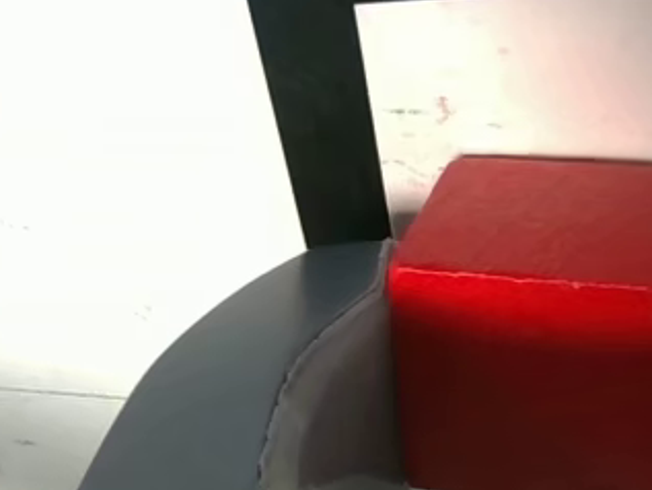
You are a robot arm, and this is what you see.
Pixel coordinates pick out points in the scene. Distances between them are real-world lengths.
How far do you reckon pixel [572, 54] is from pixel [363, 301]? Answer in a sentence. Pixel [572, 54] and pixel [363, 301] are 5.4 cm apart.
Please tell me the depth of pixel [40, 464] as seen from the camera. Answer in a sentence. The photo places pixel [40, 464] at a depth of 23.5 cm.
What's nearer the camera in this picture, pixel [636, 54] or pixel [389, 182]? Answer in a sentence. Between pixel [636, 54] and pixel [389, 182], the lens is nearest to pixel [636, 54].
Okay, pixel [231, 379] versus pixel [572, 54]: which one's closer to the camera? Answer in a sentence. Measured from the camera, the closer of pixel [231, 379] and pixel [572, 54] is pixel [231, 379].
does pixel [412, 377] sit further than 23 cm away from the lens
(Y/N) N.
